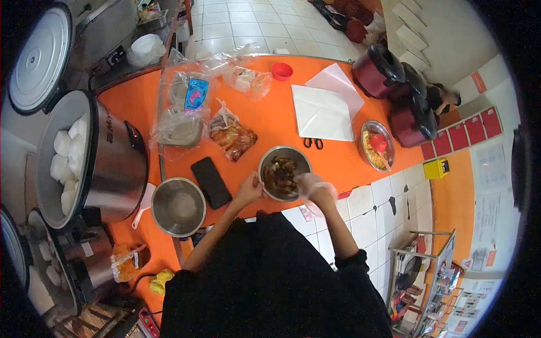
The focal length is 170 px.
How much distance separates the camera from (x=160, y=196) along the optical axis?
0.487 m

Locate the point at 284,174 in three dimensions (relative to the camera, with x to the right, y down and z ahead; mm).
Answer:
(79, 22, 583)

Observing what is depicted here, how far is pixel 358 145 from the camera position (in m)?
0.683

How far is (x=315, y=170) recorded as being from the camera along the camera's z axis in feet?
2.053

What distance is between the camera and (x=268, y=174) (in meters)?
0.562

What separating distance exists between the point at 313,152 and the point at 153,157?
1.906 ft

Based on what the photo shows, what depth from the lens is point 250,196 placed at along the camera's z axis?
1.456 feet

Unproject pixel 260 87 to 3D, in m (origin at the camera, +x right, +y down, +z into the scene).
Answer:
(-0.001, -0.286, 0.565)

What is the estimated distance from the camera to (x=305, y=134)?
0.619 metres

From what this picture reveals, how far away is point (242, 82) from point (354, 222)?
162.1cm

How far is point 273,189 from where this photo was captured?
56.2 centimetres

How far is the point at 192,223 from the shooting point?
0.522 m

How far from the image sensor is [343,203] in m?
1.489

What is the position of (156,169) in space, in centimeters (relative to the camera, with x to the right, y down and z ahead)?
(-35.0, 0.5, 50.6)
